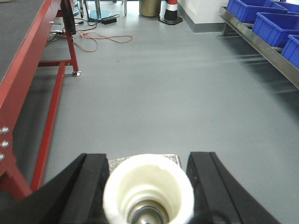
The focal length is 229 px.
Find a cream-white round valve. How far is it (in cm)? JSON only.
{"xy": [148, 184], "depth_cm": 13.1}
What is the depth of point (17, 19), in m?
1.03
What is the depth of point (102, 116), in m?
1.64
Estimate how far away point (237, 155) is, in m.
1.46
